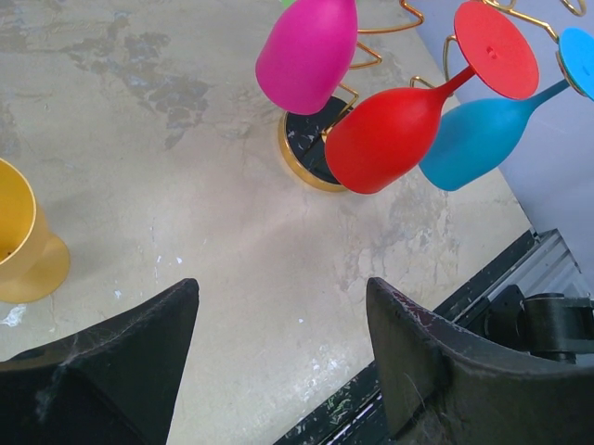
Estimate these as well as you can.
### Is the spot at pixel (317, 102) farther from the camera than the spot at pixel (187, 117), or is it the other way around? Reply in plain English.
Of the spot at pixel (317, 102) and the spot at pixel (187, 117), the one farther from the camera is the spot at pixel (187, 117).

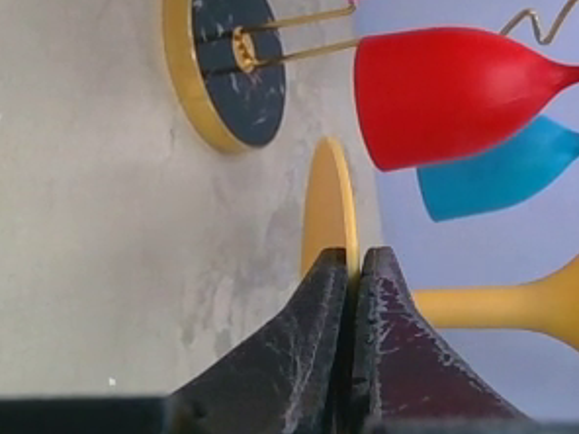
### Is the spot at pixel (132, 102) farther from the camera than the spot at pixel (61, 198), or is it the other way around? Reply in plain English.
Of the spot at pixel (132, 102) and the spot at pixel (61, 198), the one farther from the camera is the spot at pixel (132, 102).

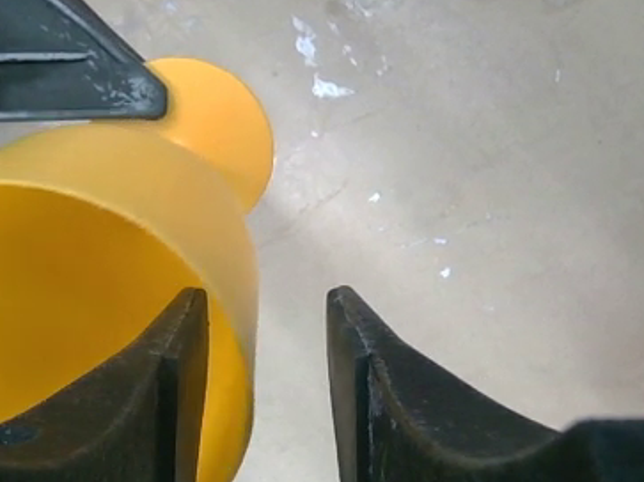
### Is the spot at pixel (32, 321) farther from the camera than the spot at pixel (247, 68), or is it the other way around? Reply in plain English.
Of the spot at pixel (32, 321) and the spot at pixel (247, 68), the one farther from the camera is the spot at pixel (247, 68).

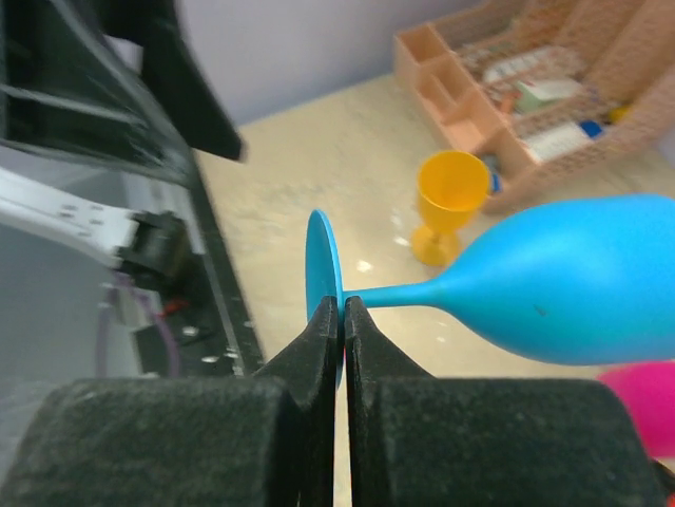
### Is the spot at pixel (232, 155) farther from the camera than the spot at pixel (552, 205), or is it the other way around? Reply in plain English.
Of the spot at pixel (232, 155) and the spot at pixel (552, 205), the one farther from the camera is the spot at pixel (232, 155).

